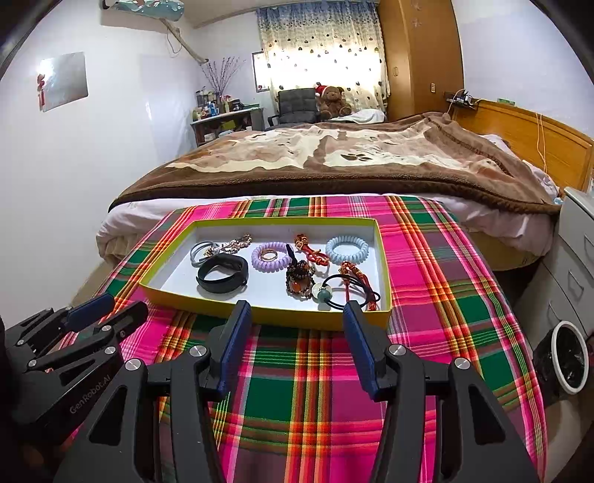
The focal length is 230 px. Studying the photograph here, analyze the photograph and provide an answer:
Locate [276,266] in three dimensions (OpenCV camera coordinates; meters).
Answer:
(-0.022, 0.020, 0.275)

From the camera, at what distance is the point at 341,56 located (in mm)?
1816

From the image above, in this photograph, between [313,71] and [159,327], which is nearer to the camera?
[159,327]

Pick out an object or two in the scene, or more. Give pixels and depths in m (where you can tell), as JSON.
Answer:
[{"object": "black wristband", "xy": [223, 274]}, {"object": "blue coil tie", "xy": [347, 249]}, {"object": "bin", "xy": [566, 357]}, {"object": "plaid cloth", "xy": [319, 409], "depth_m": 0.142}, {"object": "beaded bracelet", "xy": [300, 279]}, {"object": "shallow yellow-rimmed tray", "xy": [260, 314], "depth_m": 0.200}]

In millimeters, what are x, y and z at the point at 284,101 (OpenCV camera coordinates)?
(-120, -1635, 2155)

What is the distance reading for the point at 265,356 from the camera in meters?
0.185

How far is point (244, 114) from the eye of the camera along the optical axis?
2.186 meters

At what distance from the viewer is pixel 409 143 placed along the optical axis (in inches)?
43.03

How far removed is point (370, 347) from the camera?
0.254 feet

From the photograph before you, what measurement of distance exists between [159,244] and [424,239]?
433 millimetres

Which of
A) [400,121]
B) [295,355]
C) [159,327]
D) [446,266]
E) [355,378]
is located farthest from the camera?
[400,121]

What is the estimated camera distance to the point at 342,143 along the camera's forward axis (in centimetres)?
107.0

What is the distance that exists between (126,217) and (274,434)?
2.445 ft

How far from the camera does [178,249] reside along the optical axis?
12.07 inches

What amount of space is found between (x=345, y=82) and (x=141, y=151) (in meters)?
2.180

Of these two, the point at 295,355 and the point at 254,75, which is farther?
the point at 254,75

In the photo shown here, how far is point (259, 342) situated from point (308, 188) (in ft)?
1.394

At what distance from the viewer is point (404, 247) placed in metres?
0.280
